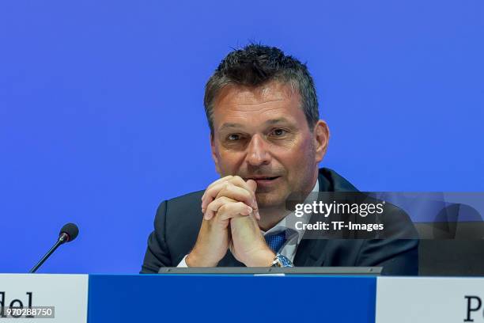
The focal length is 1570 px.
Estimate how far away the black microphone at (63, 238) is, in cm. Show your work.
Opposite edges: (29, 271), (79, 229)
Actual size parallel to the image plane ~ 21.0 cm
Apparent size = sqrt((79 - 29)**2 + (271 - 229)**2) = 65 px
Depth = focal length * actual size / apparent size = 1570 * 21.0 / 65 = 507.2 cm
